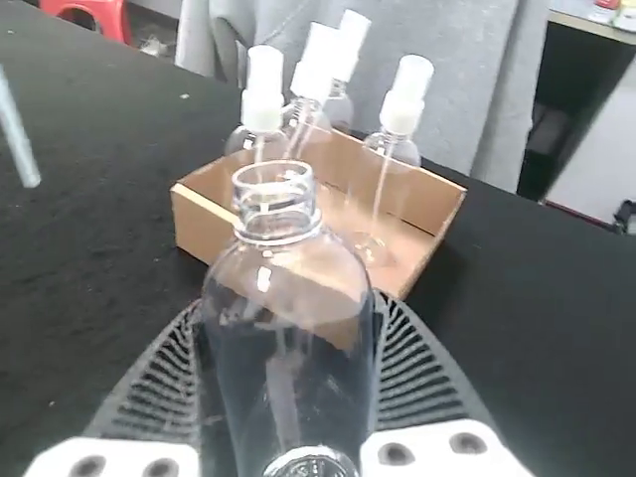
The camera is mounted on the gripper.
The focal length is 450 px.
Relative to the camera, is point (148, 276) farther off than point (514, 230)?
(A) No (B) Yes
A
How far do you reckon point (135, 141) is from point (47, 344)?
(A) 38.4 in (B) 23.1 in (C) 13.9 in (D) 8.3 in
D
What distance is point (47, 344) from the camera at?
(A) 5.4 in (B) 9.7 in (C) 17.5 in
B
